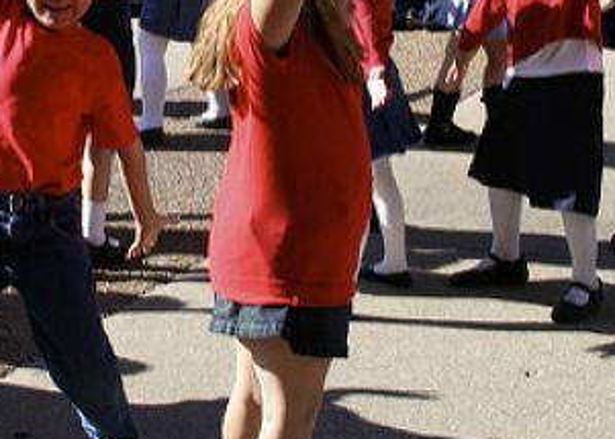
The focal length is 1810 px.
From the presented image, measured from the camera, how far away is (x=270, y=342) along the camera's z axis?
3924mm

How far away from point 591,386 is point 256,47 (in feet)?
7.45

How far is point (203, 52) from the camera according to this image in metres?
3.92

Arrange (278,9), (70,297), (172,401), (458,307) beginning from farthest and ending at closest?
(458,307), (172,401), (70,297), (278,9)

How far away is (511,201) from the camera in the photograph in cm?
659

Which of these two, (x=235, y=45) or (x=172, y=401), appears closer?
(x=235, y=45)

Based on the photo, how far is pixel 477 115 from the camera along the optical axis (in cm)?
957

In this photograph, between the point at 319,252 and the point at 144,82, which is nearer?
the point at 319,252

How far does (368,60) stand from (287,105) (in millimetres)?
2417

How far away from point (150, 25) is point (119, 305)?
9.17 ft

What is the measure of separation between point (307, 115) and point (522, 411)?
186cm

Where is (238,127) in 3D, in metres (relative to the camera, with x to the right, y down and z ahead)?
(-0.15, -0.20, 3.99)

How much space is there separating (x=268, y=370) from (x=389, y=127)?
267 centimetres

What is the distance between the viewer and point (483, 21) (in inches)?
252

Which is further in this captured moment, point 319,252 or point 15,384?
point 15,384

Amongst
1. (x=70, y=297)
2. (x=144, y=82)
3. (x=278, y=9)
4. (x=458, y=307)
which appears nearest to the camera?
(x=278, y=9)

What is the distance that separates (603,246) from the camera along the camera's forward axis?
728 centimetres

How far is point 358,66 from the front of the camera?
393 cm

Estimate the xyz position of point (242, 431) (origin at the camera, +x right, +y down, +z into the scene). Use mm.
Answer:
(-157, 507, 4339)

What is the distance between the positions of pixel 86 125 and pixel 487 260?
2.55 metres

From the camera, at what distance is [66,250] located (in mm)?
4555

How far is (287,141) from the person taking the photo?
387 cm

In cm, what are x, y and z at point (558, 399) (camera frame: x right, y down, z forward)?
(76, 54, 554)
